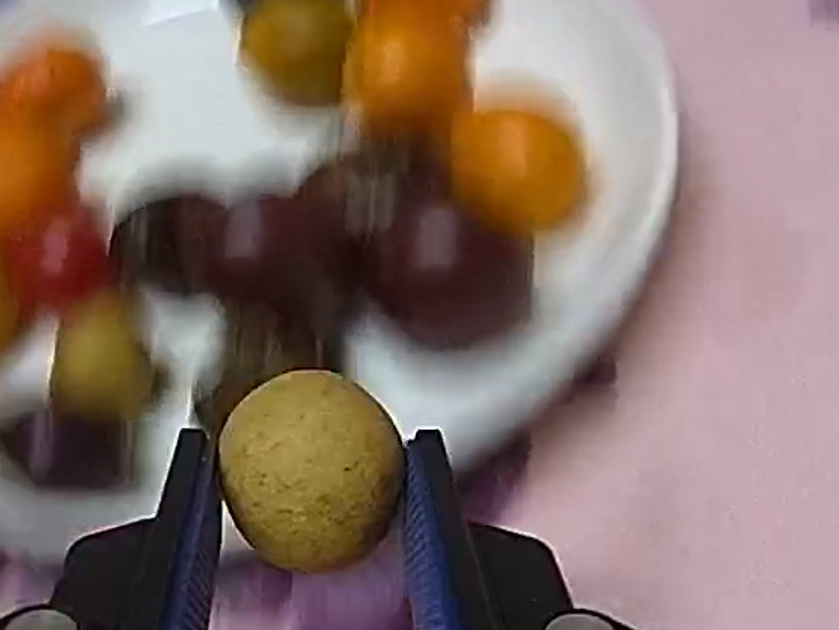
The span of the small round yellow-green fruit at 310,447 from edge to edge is 23 mm.
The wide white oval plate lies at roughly 278 mm from the camera.
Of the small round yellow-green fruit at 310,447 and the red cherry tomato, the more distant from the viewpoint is the red cherry tomato.
